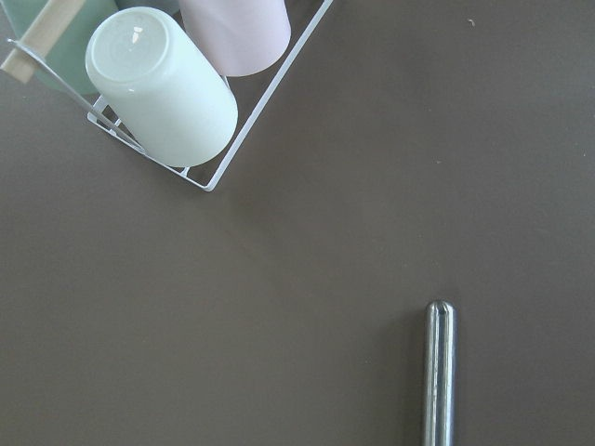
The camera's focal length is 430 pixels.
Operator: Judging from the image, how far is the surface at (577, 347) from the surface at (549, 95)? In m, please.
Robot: About 0.218 metres
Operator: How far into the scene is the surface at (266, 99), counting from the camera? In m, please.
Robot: About 0.394 metres
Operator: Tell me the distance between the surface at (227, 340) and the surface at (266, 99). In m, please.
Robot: About 0.216 metres
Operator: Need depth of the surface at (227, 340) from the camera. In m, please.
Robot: About 0.365 metres
